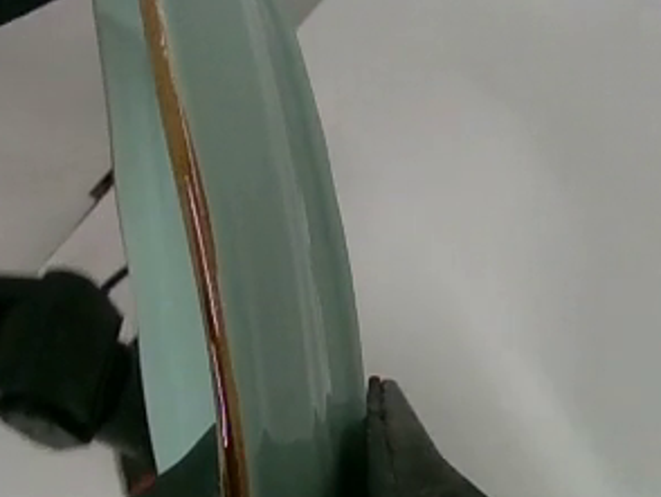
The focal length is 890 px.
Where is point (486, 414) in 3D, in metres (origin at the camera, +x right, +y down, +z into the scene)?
(0.070, 0.075, 0.394)

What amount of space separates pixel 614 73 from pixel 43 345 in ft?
1.06

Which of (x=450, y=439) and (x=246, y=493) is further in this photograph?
(x=450, y=439)

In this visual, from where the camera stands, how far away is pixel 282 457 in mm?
90

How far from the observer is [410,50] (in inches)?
22.31

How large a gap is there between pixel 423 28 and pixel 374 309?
0.20 metres

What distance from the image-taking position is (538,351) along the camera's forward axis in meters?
0.39

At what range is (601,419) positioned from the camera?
35.4 cm

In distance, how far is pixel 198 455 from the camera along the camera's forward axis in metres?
0.11

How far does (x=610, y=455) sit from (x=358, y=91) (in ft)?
1.05

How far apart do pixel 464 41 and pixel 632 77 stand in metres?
0.13

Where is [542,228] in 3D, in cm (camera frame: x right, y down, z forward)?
(10.2, -0.9, 42.3)

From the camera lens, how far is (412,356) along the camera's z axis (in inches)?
17.37

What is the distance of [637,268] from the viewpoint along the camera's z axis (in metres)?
0.38

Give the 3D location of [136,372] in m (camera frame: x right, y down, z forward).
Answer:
(-0.112, 0.072, 0.517)

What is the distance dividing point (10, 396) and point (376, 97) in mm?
282

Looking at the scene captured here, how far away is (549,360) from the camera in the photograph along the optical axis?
385mm

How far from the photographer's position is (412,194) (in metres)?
0.50

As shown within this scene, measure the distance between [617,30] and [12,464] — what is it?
53.3 cm
